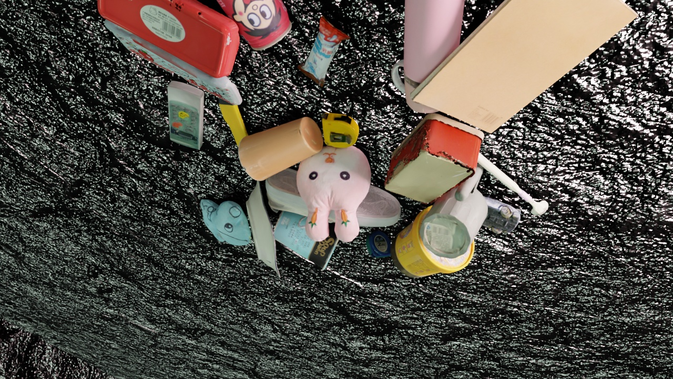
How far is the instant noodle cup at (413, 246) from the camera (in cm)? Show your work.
Opposite edges: (407, 225), (459, 270)
Real size across the line of sight: about 12.4 cm
Size in pixels = sqrt((459 - 407)^2 + (270 - 225)^2) = 69 px
Focal length: about 480 px
Depth = focal length * real size / size in pixels = 480 * 12.4 / 69 = 86.3 cm
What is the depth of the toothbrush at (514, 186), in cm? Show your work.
Opposite edges: (477, 161), (545, 211)
Real size across the line of sight: about 13.3 cm
Size in pixels = sqrt((545 - 477)^2 + (211 - 161)^2) = 84 px
Depth = focal length * real size / size in pixels = 480 * 13.3 / 84 = 76.0 cm
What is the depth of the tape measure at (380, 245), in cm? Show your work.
Opposite edges: (378, 230), (378, 257)
Real size across the line of sight: about 5.4 cm
Size in pixels = 257 - 230 = 27 px
Depth = focal length * real size / size in pixels = 480 * 5.4 / 27 = 96.0 cm
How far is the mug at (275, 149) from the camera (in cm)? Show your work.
Opposite edges: (241, 165), (318, 126)
Real size across the line of sight: about 13.8 cm
Size in pixels = sqrt((318 - 241)^2 + (165 - 126)^2) = 86 px
Depth = focal length * real size / size in pixels = 480 * 13.8 / 86 = 77.0 cm
